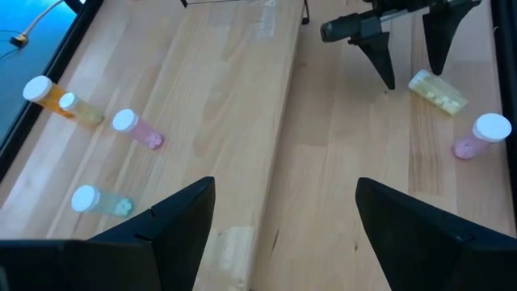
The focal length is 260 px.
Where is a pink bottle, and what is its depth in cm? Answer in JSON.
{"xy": [128, 124], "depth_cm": 28.2}
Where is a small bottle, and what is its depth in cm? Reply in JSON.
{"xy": [493, 126], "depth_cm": 23.8}
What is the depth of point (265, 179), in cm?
28.6
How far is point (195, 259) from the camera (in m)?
0.087
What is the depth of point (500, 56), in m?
0.327
